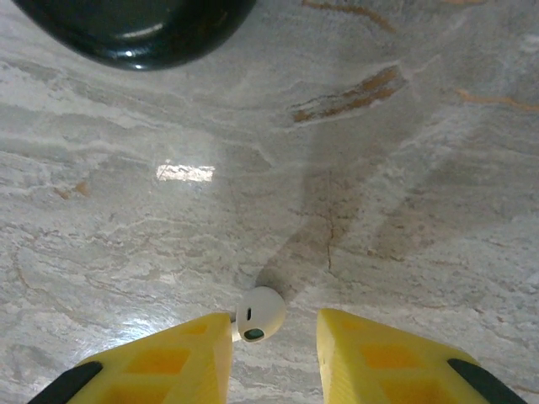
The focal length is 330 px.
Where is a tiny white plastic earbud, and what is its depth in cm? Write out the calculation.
Position in the image: (259, 313)
Edges: (258, 287), (258, 340)
Size in the image = 340 − 287 = 53 px
Real size ≈ 1.5 cm
Distance = focal length × real size / size in the image = 330 × 1.5 / 53 = 9.3 cm
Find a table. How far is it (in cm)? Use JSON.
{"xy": [404, 168], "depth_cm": 7.6}
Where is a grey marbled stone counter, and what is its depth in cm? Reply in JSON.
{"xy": [379, 168], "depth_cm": 7.7}
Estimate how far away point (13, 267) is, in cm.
11.9
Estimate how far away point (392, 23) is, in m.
0.062
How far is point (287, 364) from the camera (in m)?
0.121
